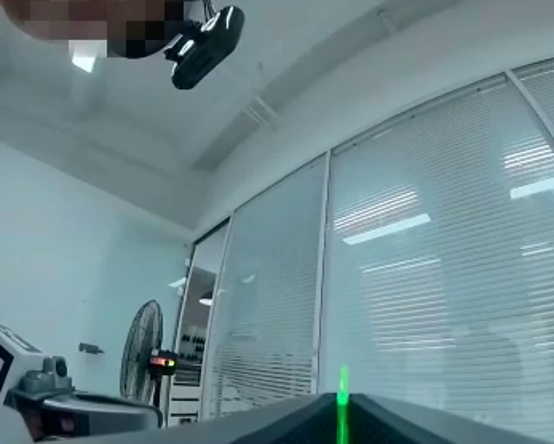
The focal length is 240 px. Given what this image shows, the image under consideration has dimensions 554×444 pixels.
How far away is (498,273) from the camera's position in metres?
0.519

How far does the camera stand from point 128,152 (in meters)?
2.820

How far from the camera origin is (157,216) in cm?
265.8

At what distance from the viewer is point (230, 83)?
2.366 meters

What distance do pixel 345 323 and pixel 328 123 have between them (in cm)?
133.9

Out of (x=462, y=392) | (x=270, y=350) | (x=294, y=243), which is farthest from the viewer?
(x=294, y=243)

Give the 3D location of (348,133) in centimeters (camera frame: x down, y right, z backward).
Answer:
(-54.3, 40.5, -141.1)

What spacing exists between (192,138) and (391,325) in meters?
2.873

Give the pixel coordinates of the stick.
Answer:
[342,427]

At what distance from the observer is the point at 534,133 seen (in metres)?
0.598

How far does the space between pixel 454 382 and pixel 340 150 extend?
1.303 meters

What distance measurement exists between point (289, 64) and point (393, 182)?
1607 millimetres

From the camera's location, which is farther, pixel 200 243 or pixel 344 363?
pixel 200 243

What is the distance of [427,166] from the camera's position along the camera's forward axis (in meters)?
0.914

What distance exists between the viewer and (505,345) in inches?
16.21

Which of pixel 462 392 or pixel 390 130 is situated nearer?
pixel 462 392

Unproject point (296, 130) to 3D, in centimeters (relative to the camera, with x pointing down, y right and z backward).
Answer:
(-74.2, 13.4, -197.2)

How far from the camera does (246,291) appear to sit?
145.9 centimetres
